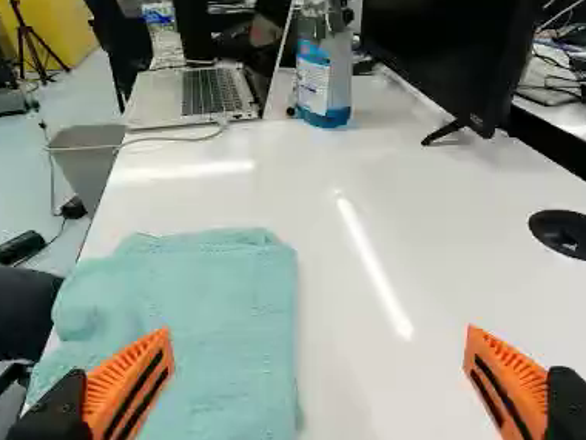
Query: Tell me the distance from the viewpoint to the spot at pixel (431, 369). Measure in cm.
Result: 25.0
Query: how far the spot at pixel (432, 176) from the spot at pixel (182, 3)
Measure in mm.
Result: 539
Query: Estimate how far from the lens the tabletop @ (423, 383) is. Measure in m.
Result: 0.242
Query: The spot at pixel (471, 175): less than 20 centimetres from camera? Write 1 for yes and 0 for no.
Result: 0
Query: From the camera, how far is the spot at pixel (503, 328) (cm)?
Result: 27.8
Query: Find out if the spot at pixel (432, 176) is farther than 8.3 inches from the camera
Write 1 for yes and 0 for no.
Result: 1
